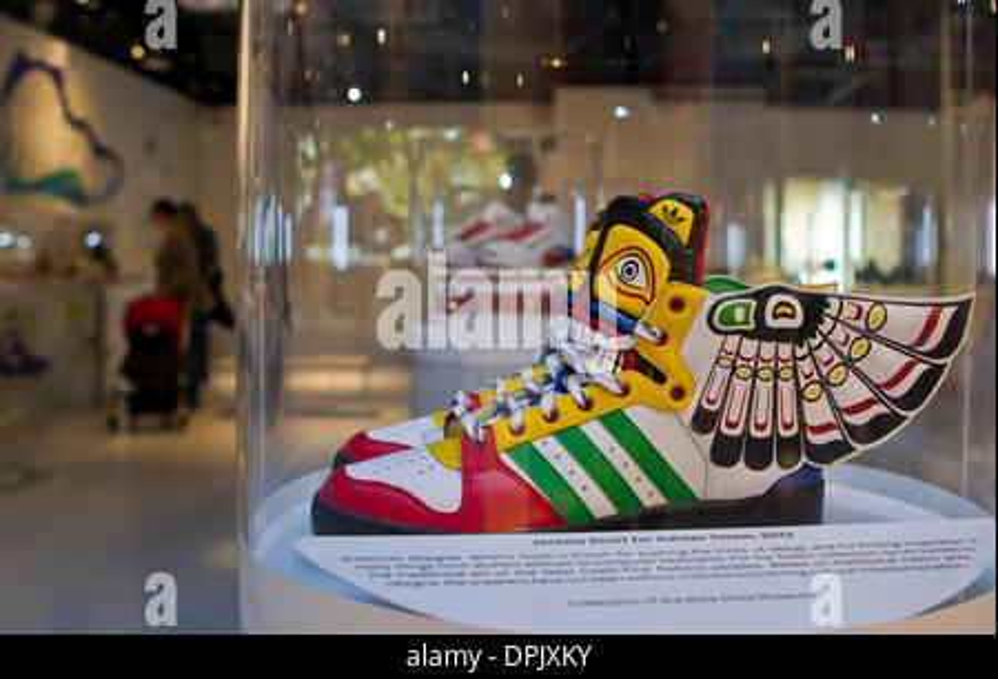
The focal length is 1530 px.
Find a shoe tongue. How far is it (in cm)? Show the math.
Location: (637, 258)
Opposite edges: (577, 318), (697, 198)
Size in the image = √((697 - 577)² + (318 - 198)²) = 170 px
Physical size ≈ 10.1 cm
Depth = focal length · physical size / size in the image = 1530 · 10.1 / 170 = 90.9 cm
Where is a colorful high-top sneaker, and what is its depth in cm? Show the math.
Location: (668, 402)
Opposite edges: (313, 509), (970, 309)
Size in the image = √((970 - 313)² + (509 - 309)²) = 687 px
Physical size ≈ 40.9 cm
Depth = focal length · physical size / size in the image = 1530 · 40.9 / 687 = 91.1 cm
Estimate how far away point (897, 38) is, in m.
0.961
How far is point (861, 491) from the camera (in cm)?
94.9
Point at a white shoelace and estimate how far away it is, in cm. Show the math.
Location: (571, 356)
Opposite edges: (466, 431), (646, 325)
Size in the image = √((646 - 466)² + (431 - 325)²) = 209 px
Physical size ≈ 12.5 cm
Depth = focal length · physical size / size in the image = 1530 · 12.5 / 209 = 91.5 cm
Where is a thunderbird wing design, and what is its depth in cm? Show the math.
Location: (819, 371)
Opposite edges: (693, 407), (965, 331)
Size in the image = √((965 - 693)² + (407 - 331)²) = 282 px
Physical size ≈ 16.7 cm
Depth = focal length · physical size / size in the image = 1530 · 16.7 / 282 = 90.6 cm
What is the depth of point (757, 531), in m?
0.907
